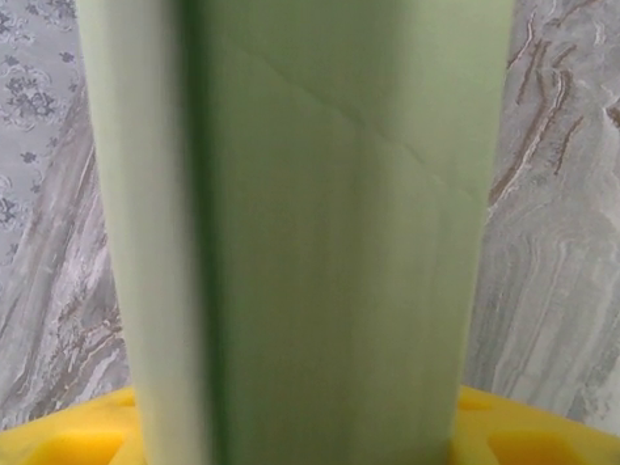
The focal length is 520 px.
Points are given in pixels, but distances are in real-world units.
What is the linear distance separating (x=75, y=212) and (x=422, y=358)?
402mm

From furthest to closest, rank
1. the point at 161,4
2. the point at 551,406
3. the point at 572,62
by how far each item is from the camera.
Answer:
1. the point at 572,62
2. the point at 551,406
3. the point at 161,4

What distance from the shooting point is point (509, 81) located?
0.550 ft

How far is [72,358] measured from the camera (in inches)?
12.92

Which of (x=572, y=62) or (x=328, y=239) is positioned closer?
(x=328, y=239)

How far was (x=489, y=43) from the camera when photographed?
52 millimetres

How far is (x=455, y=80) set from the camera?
2.06 inches

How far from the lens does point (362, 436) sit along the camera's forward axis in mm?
62

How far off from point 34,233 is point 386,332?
0.478 metres

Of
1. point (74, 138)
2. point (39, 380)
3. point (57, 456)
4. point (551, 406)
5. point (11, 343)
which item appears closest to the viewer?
point (57, 456)

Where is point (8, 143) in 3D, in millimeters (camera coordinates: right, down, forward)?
(-297, -88, 492)

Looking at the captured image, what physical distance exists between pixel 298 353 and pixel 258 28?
33mm

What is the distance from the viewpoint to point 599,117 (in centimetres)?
14.4

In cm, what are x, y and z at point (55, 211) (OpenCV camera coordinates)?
(-22.2, -1.8, 44.1)

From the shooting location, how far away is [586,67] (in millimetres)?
151

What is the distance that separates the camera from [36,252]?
44.4 cm

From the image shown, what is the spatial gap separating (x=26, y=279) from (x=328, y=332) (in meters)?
0.456

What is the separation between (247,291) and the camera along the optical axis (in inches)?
2.08

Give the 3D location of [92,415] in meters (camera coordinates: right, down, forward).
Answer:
(-0.031, 0.026, 0.074)

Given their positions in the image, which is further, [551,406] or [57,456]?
[551,406]

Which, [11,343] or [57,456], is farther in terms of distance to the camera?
[11,343]

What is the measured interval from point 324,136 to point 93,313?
12.47 inches

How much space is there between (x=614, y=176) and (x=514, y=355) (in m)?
0.055
